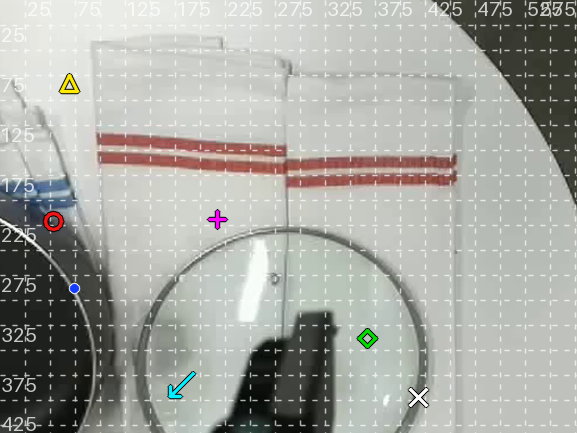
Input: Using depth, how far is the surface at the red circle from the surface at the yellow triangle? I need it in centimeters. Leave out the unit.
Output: 11.1
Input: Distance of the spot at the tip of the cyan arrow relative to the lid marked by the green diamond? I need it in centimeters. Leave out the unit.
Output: 17.5
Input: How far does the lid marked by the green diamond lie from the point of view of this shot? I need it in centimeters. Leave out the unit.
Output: 73.4
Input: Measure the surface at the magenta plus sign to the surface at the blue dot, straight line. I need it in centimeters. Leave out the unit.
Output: 13.5
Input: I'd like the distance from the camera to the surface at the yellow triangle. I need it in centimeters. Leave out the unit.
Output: 71.2
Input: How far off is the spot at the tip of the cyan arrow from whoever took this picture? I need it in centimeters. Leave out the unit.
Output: 74.3
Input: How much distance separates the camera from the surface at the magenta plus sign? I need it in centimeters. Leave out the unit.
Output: 71.9
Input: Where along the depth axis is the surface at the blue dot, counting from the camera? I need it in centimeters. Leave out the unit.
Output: 63.4
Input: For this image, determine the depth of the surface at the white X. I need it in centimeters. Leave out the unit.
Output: 73.9
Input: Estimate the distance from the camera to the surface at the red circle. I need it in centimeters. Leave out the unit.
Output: 72.1
